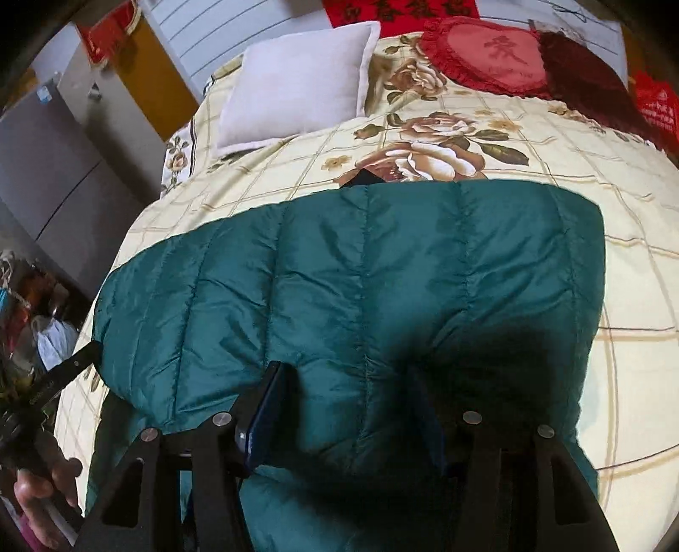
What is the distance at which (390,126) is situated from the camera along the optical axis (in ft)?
1.192

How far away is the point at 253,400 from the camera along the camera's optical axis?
0.089 m

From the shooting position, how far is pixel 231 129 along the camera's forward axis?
0.510m

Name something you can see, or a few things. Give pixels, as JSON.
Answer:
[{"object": "jacket", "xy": [361, 272]}, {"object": "grey cabinet", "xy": [55, 161]}]

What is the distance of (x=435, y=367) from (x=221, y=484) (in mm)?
105

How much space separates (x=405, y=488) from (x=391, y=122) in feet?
1.577

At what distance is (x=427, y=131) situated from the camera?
1.054 ft

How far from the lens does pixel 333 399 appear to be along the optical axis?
123 mm

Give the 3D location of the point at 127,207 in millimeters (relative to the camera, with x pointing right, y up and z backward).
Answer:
(-1103, 485, -948)

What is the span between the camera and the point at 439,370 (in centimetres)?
11.9

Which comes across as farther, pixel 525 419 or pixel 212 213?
pixel 212 213

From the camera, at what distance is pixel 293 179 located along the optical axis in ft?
1.147

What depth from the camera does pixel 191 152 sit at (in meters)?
0.663

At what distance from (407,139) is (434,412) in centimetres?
37.1

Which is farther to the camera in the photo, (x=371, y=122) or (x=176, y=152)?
(x=176, y=152)

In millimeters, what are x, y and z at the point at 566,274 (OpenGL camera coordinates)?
(131, 16, -111)

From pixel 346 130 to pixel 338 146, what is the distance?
0.068 metres

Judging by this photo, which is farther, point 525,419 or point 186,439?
point 525,419
